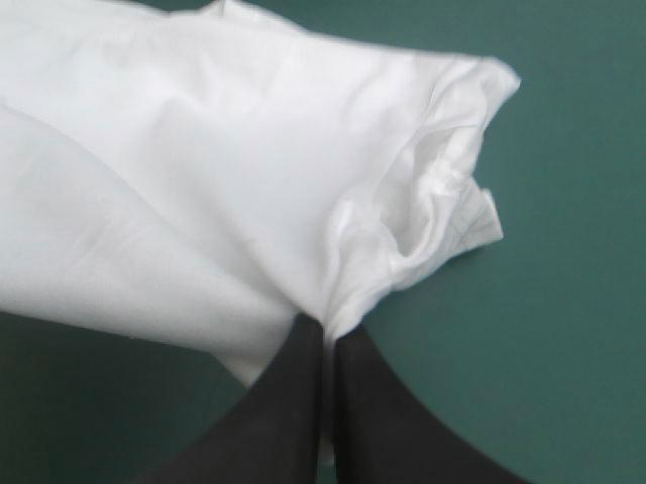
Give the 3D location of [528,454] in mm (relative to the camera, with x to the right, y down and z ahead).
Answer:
(111, 127, 272)

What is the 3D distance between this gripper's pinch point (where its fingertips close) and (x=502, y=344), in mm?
202

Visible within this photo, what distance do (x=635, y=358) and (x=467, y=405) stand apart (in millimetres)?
101

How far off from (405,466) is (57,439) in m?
0.280

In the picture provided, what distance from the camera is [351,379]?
0.088 m

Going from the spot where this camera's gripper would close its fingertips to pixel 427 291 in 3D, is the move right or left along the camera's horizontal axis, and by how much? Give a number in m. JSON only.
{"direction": "right", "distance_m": 0.063}

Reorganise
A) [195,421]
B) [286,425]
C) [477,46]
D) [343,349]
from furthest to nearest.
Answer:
[477,46], [195,421], [343,349], [286,425]

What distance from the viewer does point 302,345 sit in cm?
10.0

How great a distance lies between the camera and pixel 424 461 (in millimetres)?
64

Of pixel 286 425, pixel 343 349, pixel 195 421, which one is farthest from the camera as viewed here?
pixel 195 421

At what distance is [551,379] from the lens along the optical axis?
28.4 cm

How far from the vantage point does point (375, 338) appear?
29.4 centimetres

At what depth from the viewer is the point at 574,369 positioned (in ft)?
0.937

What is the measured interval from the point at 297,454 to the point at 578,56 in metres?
0.373

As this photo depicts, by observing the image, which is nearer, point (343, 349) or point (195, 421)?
point (343, 349)

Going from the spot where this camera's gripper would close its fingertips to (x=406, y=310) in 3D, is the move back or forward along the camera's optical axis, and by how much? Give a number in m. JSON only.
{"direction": "forward", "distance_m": 0.176}

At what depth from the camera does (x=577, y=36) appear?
36.1 centimetres

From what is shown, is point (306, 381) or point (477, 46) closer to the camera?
point (306, 381)

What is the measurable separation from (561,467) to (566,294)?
0.095 meters

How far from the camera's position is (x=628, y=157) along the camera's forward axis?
0.328 meters

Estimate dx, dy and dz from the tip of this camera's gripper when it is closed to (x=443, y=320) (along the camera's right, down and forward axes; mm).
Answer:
(71, 28, 174)

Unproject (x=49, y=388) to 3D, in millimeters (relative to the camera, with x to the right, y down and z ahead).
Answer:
(-153, 96, 284)

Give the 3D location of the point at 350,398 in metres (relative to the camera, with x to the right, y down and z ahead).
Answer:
(0.005, 0.029, 0.082)

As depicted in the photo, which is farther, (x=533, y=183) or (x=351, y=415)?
(x=533, y=183)

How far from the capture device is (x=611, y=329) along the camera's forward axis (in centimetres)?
29.3

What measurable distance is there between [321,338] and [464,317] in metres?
0.213
